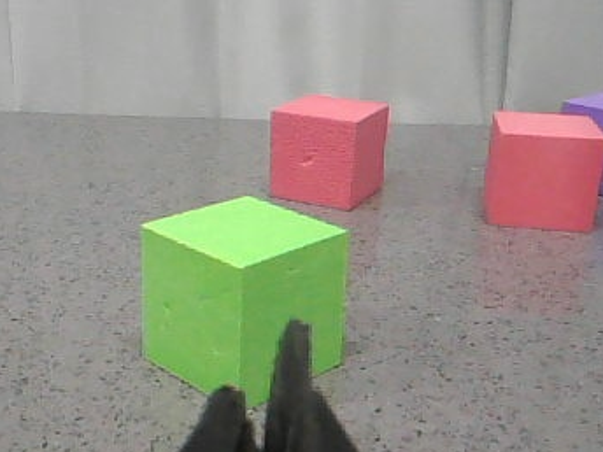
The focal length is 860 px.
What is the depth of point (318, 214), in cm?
55.0
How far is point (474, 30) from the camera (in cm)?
76.8
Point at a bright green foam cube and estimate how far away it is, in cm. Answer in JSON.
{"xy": [237, 267], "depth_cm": 30.9}
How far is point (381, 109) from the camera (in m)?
0.569
